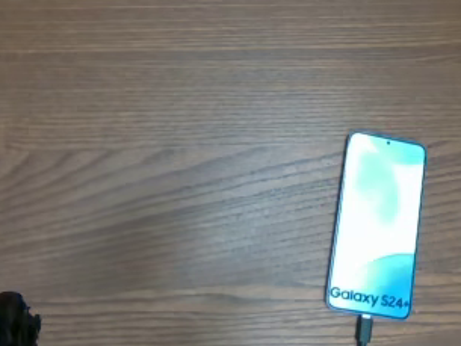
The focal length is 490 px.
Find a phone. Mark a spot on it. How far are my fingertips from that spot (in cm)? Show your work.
Where the fingertips would meet: pixel (267, 321), depth ≈ 9.5 cm
Phone: pixel (383, 174), depth ≈ 44.6 cm
Forward = object depth − fingertip depth = 44.6 − 9.5 = 35.1 cm
Right of the fingertips ≈ 10.2 cm
Down from the fingertips ≈ -0.9 cm
Total distance = √(forward² + right² + down²) = √(35.1² + 10.2² + (-0.9)²) = 36.6 cm
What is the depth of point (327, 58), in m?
0.470
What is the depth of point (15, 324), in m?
0.091
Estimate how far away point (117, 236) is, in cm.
40.9
